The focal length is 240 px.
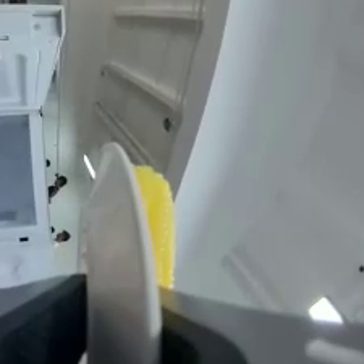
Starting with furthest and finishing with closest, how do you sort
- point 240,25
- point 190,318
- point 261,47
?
point 261,47, point 240,25, point 190,318

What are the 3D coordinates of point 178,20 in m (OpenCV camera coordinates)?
(0.111, -2.482, 3.443)

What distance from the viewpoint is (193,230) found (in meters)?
2.71

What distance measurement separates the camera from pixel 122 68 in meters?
4.84

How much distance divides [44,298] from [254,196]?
3.00 metres

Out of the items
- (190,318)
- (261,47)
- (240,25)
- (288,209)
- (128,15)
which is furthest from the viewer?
(128,15)

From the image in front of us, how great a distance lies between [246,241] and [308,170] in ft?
4.30

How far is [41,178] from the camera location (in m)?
0.51

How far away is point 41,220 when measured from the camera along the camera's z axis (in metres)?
0.52

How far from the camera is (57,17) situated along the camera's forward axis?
0.19 meters

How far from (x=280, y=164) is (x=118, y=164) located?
9.590 feet

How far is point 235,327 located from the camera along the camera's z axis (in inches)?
2.92

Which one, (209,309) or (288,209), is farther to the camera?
(288,209)

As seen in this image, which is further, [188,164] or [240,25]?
[188,164]

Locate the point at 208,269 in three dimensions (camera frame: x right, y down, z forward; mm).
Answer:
(411, 1257, 3668)

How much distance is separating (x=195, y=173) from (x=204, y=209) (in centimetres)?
57.7

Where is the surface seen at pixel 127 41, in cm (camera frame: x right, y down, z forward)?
(-96.2, -291.9, 451.0)

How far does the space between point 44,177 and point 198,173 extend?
168.6 cm

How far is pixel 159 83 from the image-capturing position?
416.3cm

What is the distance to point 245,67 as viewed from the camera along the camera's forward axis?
1.70 meters

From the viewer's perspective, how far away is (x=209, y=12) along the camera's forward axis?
1.44 meters

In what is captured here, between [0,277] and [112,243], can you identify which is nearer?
[112,243]

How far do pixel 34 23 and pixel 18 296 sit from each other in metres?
0.24
